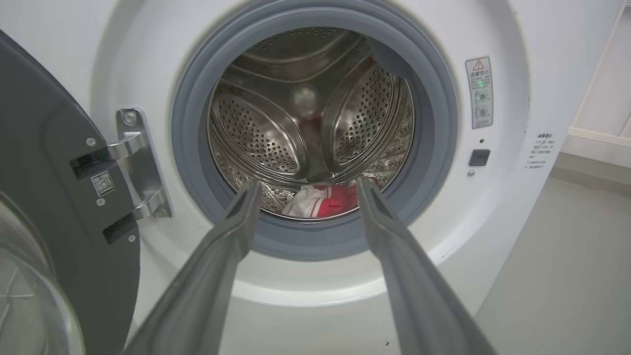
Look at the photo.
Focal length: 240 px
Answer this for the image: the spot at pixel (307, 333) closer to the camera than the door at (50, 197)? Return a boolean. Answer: false
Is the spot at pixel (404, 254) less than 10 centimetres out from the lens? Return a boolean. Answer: true
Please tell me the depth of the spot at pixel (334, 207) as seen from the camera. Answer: ~48.8 centimetres
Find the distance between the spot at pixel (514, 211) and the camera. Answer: ~33.3 centimetres
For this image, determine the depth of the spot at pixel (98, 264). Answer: ~23.3 centimetres
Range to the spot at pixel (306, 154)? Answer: ~71.9 centimetres
